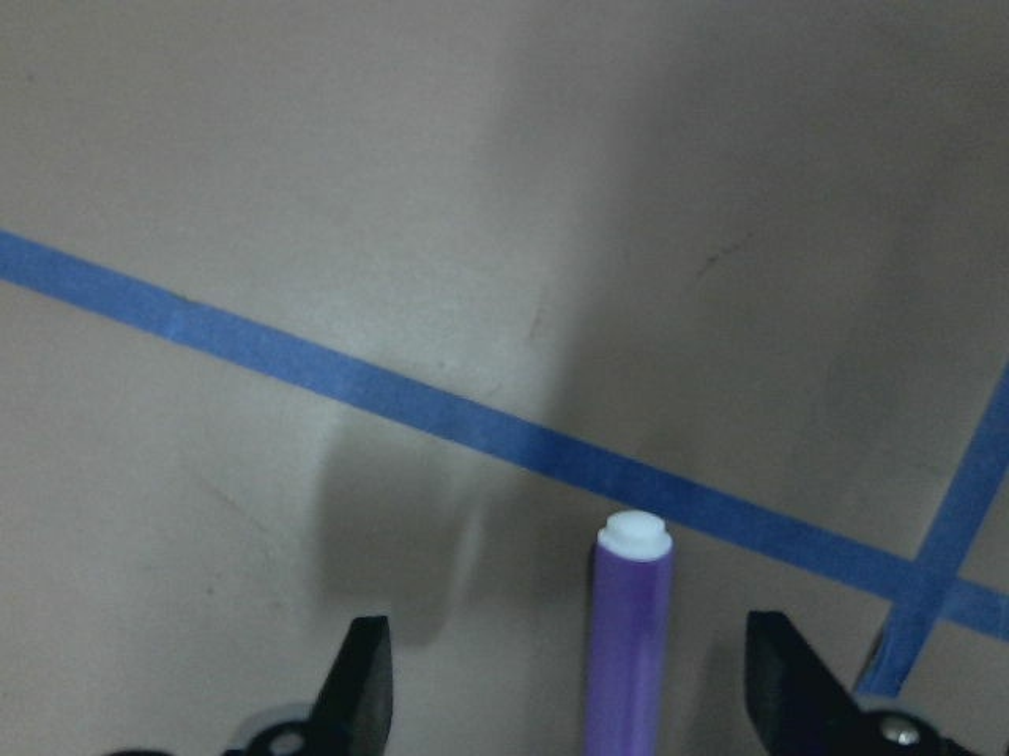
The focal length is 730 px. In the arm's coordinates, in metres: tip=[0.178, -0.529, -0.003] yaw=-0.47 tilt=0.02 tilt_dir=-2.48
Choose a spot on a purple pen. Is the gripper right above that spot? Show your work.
Purple pen: at (629, 646)
Going straight down, the gripper lands at: (564, 630)
Error right in the picture ≈ 0.014 m
Error up in the picture ≈ -0.001 m
Picture right, in the arm's axes = (cos(yaw), sin(yaw)) = (cos(-0.47), sin(-0.47)) = (0.892, -0.453)
Picture up, in the arm's axes = (-sin(yaw), cos(yaw)) = (0.453, 0.892)
Move = error right * picture right + error up * picture up = 0.014 * (0.892, -0.453) + (-0.001) * (0.453, 0.892) = (0.012, -0.007) m
Goal = tip + move = (0.178, -0.529) + (0.012, -0.007) = (0.190, -0.536) m
Length of the move = sqrt(0.012^2 + (-0.007)^2) = 0.014 m
Lined up (within 0.02 m)? 0.014 < 0.02, so yes
